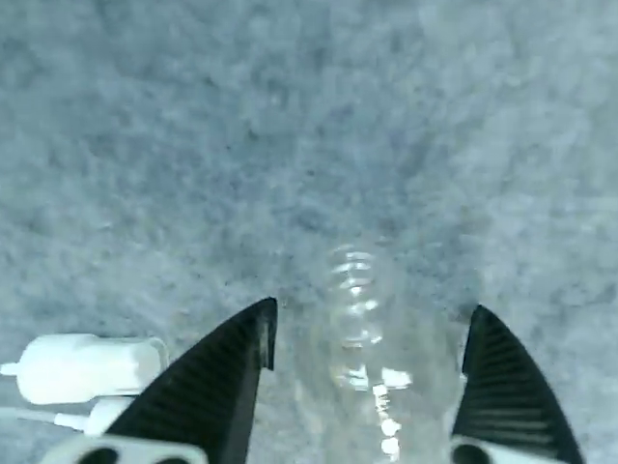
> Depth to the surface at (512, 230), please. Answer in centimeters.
approximately 10.6 cm
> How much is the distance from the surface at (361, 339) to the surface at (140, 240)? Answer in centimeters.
approximately 7.1 cm
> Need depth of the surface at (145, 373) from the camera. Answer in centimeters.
approximately 13.6 cm
